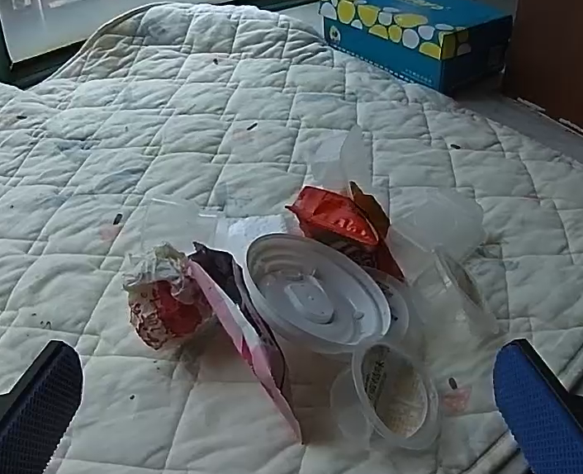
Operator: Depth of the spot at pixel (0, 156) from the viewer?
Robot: about 50.4 cm
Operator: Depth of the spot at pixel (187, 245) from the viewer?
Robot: about 40.3 cm
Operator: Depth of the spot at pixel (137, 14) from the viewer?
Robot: about 68.3 cm
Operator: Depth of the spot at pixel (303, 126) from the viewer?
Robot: about 53.5 cm
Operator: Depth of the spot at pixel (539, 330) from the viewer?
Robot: about 33.2 cm
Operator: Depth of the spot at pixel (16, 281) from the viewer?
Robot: about 37.3 cm
